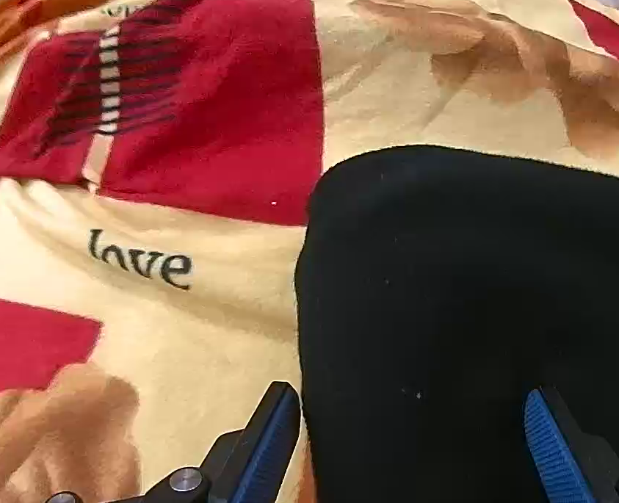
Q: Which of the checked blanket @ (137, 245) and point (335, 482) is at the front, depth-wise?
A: Point (335, 482)
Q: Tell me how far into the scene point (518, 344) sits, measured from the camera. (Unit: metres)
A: About 0.112 metres
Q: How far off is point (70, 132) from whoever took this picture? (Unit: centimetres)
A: About 24.1 centimetres
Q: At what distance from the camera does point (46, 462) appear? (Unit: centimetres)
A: About 13.9 centimetres
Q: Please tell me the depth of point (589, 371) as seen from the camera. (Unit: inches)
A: About 4.3 inches
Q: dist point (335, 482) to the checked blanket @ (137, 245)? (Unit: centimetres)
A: About 13.4 centimetres
